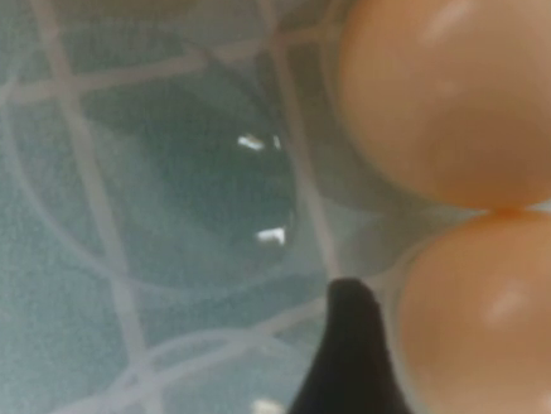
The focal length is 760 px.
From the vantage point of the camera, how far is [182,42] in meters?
0.128

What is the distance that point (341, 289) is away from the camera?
11.2cm

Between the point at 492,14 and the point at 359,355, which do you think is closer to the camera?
the point at 359,355

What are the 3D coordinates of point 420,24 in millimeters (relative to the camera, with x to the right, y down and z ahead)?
(22, -27, 114)

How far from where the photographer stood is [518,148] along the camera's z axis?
0.392 ft

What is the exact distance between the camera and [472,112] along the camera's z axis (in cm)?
11.6

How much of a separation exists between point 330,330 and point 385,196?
0.057 metres

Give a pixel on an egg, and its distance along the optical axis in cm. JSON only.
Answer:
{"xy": [528, 346], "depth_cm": 12.1}

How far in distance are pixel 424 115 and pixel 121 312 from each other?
5.7 centimetres

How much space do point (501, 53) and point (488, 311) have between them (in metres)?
0.041

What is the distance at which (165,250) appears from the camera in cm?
12.5

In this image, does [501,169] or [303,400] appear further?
[501,169]

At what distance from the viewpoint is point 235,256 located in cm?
13.2

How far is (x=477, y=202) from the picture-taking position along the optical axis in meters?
0.129

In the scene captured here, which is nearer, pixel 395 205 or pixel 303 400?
pixel 303 400

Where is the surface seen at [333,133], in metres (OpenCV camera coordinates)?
(0.011, -0.014, 0.143)

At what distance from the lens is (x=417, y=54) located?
11.4 cm

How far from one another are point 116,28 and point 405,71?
46 mm
